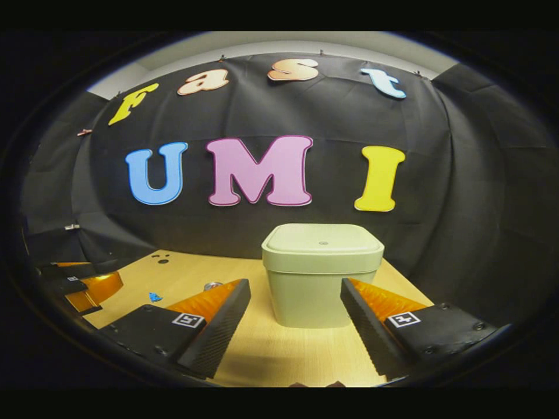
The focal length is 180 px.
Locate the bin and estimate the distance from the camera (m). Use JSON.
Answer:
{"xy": [309, 291], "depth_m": 0.277}

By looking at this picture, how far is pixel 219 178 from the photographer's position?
0.60 m

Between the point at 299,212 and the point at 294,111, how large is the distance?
1.359 feet

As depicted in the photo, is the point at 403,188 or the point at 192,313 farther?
the point at 403,188

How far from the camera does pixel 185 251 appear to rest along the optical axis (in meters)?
0.75

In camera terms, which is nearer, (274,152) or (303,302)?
(303,302)

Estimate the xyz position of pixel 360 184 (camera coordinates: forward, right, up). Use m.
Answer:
(0.566, 0.278, 0.106)

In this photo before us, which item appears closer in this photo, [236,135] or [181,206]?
[236,135]

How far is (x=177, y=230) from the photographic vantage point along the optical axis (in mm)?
709

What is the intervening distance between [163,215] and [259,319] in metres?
0.64

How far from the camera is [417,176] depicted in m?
0.52

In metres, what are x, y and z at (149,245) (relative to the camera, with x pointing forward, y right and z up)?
(0.733, -0.730, -0.201)

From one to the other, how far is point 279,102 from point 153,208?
71.8 cm

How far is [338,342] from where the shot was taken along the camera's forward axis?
26.1 centimetres

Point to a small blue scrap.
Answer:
[155,297]

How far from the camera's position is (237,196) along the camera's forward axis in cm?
62.3

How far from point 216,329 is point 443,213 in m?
0.88

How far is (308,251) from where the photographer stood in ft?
0.87

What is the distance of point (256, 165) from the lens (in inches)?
22.75
